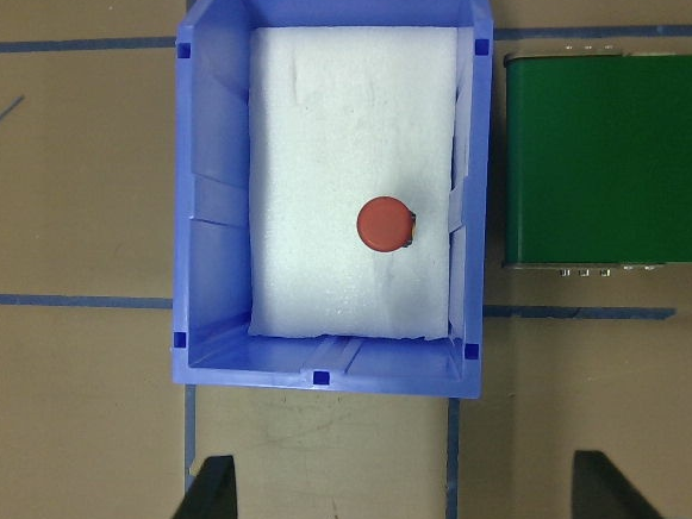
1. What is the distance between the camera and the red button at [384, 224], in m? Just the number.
0.38
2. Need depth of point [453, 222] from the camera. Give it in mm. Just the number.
416
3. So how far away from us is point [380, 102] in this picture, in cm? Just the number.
45
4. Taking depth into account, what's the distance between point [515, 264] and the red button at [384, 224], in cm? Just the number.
11
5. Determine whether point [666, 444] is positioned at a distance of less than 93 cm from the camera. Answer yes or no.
Yes
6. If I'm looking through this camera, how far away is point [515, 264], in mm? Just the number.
405
